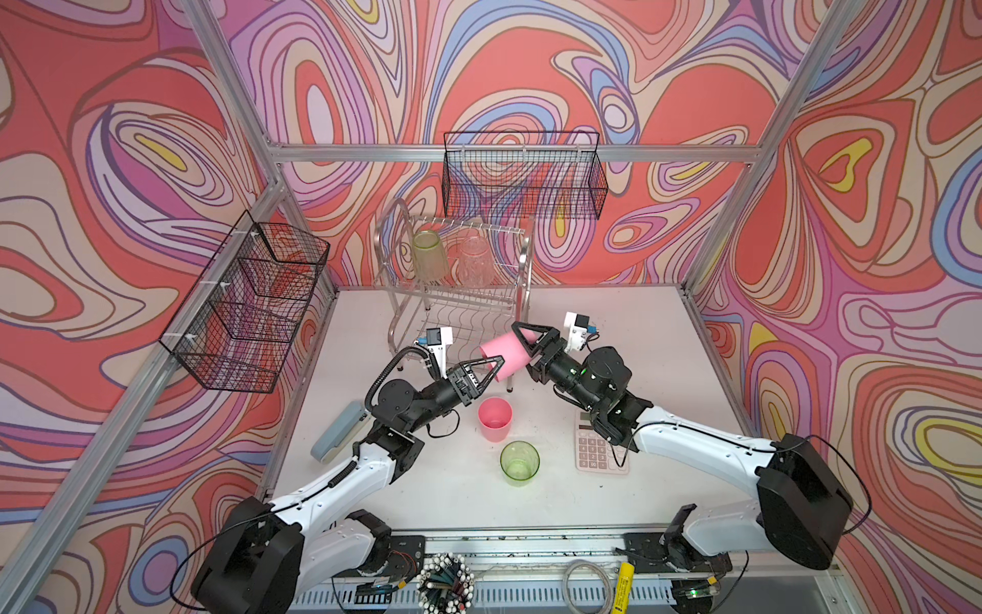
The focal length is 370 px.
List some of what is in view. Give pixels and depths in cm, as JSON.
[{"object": "clear pink cup", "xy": [474, 257], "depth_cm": 81.2}]
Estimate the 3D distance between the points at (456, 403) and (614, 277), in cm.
82.6
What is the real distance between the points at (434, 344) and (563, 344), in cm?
22.9
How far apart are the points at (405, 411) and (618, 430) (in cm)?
34.0
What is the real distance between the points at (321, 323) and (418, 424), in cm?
72.0
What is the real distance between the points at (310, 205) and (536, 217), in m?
0.639
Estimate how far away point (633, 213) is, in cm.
108.7
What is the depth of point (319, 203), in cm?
103.7
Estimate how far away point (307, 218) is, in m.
1.071
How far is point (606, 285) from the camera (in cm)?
128.1
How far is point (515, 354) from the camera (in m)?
0.695
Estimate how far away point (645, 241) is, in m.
1.161
